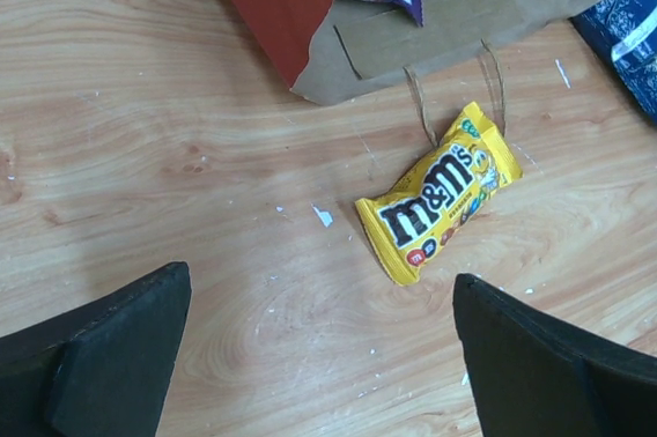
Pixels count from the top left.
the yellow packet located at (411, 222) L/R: Right.
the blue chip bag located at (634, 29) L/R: Right.
